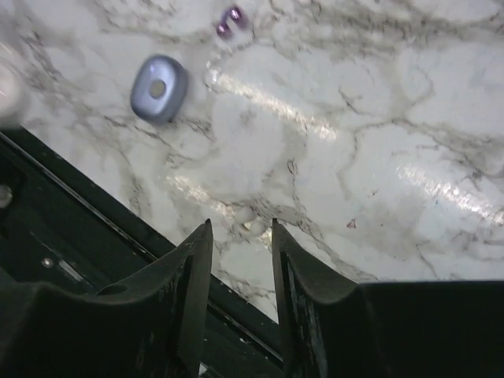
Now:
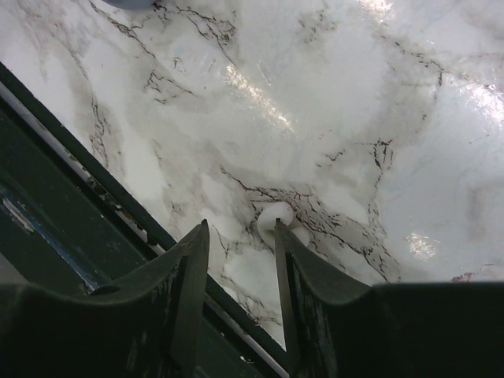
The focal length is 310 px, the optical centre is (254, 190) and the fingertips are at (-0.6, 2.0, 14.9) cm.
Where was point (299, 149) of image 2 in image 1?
[251, 174]
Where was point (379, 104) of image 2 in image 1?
[283, 144]
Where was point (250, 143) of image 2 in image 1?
[226, 178]
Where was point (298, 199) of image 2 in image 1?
[255, 203]
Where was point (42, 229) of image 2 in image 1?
[88, 278]
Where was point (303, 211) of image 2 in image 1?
[260, 209]
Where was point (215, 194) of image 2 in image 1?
[209, 214]
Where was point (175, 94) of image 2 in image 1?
[182, 162]
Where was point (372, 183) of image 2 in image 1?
[291, 183]
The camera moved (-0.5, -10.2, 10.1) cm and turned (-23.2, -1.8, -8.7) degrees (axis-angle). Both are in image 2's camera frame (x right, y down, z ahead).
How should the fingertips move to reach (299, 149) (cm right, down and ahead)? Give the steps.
In image 1: (251, 174)
Lens distortion: small
Corrected for the turn = (251, 174) rotated by (23.2, 1.8, 8.7) degrees = (274, 39)
Shift in y = 39 - 149 = -110 px
Pixels from centre = 39 - 190 = -151 px
Depth = (focal length × move down - pixels from centre × move ahead) / shift = (310 × (-10.2) - (-151) × 10.1) / (-110) = (-3162 - (-1525.1)) / (-110) = -1636.9 / (-110) = 14.9 cm
Right of the camera = (x - centre x) × depth / focal length = (299 - 254) × 14.9 / 310 = 2.2 cm
Down from the camera = (y - centre y) × depth / focal length = (149 - 190) × 14.9 / 310 = -2.0 cm
From the fingertips = (right, down, depth) - fingertips = (2.2, -2.0, 14.9) - (-0.6, 2.0, 14.9) = (2.8, -4.0, 0.0) cm
Between the fingers? no
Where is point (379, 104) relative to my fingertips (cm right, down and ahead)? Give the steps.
In image 1: (283, 144)
Lens distortion: small
Corrected for the turn = (283, 144) rotated by (23.2, 1.8, 8.7) degrees = (317, 6)
Shift in y = 6 - 104 = -98 px
Pixels from centre = 6 - 190 = -184 px
Depth = (focal length × move down - pixels from centre × move ahead) / shift = (310 × (-10.2) - (-184) × 10.1) / (-98) = (-3162 - (-1858.4)) / (-98) = -1303.6 / (-98) = 13.3 cm
Right of the camera = (x - centre x) × depth / focal length = (379 - 254) × 13.3 / 310 = 5.4 cm
Down from the camera = (y - centre y) × depth / focal length = (104 - 190) × 13.3 / 310 = -3.7 cm
From the fingertips = (right, down, depth) - fingertips = (5.4, -3.7, 13.3) - (-0.6, 2.0, 14.9) = (6.0, -5.7, -1.6) cm
Between the fingers? no
